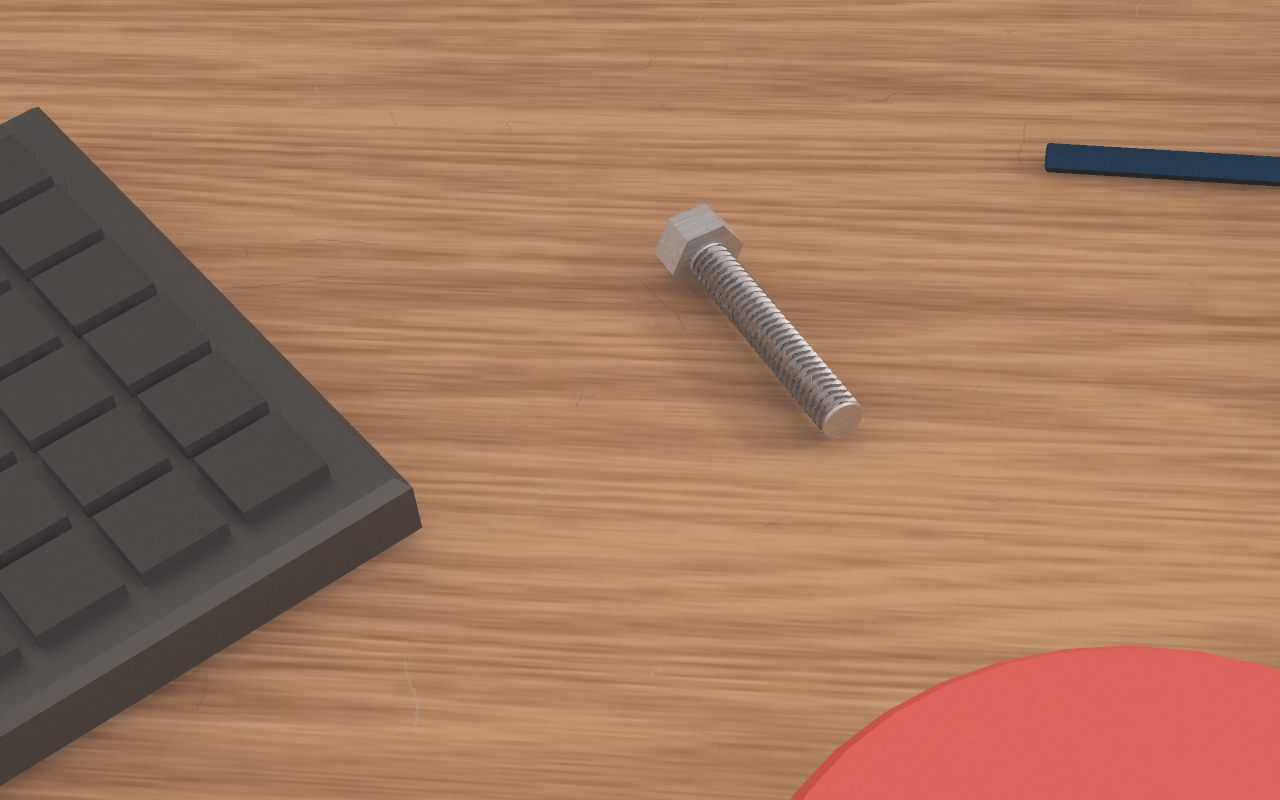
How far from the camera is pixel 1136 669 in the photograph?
0.30 meters

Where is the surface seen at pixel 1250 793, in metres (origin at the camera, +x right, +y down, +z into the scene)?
(0.063, 0.041, 0.284)

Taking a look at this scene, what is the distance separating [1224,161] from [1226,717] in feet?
0.72

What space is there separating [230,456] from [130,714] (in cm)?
4.5

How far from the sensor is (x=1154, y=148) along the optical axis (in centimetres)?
50.4

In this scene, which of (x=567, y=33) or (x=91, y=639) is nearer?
(x=91, y=639)

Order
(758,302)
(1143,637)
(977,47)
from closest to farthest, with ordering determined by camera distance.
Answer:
(1143,637)
(758,302)
(977,47)

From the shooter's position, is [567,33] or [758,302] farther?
[567,33]

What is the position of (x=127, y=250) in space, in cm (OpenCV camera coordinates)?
(-9.1, -2.7, 49.1)

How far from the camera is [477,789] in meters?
0.42

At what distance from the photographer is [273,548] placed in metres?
0.44

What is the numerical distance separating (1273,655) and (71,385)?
0.662 feet

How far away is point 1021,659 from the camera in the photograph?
0.984 feet

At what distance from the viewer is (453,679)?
43.5 centimetres

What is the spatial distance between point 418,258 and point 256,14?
0.277 feet

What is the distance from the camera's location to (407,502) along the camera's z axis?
1.474ft

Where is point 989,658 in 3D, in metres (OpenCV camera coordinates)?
(0.054, 0.040, 0.428)

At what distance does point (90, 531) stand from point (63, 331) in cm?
4.8

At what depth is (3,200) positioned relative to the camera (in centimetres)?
50.0

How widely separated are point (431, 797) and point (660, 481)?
7.1 cm

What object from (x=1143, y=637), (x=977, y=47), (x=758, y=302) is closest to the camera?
(x=1143, y=637)

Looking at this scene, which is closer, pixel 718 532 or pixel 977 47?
pixel 718 532

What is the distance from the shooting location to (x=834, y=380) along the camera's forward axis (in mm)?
459
